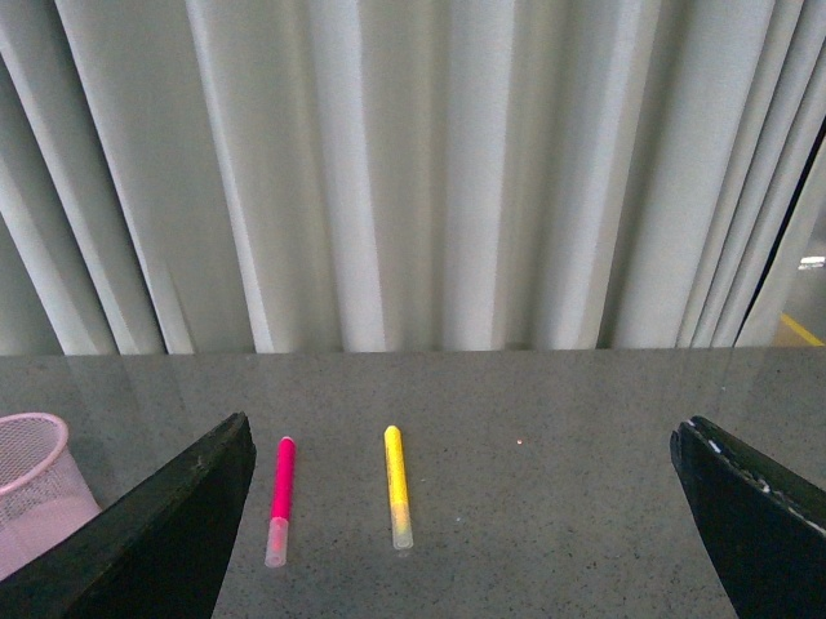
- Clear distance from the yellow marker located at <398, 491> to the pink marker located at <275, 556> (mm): 83
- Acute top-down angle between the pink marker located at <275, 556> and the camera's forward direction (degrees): 6
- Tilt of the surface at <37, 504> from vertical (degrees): 11
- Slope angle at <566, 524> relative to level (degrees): 0
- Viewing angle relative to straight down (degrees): 63
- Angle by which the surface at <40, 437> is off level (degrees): 64
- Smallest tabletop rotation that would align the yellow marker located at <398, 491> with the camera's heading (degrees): 5
